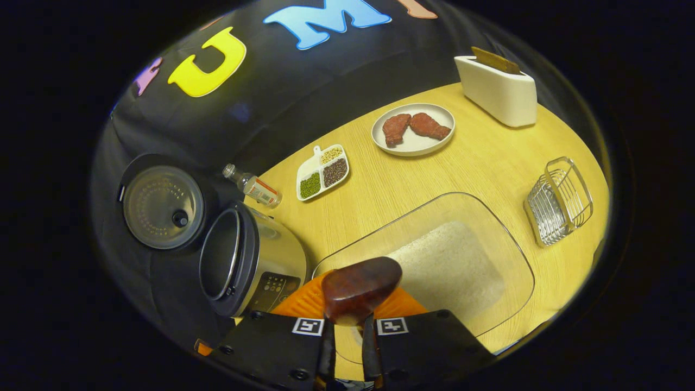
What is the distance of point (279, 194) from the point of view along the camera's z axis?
51.4cm

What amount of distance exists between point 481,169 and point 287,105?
0.588 m

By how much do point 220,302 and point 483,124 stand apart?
67.8cm

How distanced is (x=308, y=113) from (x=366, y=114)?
0.201m

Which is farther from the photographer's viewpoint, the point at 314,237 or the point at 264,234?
the point at 314,237

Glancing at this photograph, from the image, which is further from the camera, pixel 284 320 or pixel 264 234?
pixel 264 234

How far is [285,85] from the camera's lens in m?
0.420

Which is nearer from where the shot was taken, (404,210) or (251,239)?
(251,239)

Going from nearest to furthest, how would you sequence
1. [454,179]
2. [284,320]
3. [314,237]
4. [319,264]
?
1. [284,320]
2. [454,179]
3. [319,264]
4. [314,237]

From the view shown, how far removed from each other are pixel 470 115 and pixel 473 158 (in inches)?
6.70

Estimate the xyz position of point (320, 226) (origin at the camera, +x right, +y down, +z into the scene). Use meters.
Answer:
(-0.060, 0.068, 0.375)

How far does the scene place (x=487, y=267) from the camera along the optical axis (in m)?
0.164

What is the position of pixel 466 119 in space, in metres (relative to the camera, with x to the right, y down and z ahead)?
(0.294, -0.225, 0.310)

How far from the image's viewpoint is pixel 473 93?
0.907 feet

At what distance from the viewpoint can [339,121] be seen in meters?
0.568

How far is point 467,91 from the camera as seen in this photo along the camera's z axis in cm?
29.6

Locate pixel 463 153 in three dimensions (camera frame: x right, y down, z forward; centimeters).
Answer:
(23.1, -10.4, 28.0)

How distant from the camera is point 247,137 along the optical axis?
539 millimetres

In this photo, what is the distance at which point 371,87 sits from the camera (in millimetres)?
472

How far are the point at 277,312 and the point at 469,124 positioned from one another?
48.3 centimetres

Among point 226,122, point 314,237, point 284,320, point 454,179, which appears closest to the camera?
point 284,320

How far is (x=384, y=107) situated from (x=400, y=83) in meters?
0.135

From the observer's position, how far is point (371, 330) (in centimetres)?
6.2
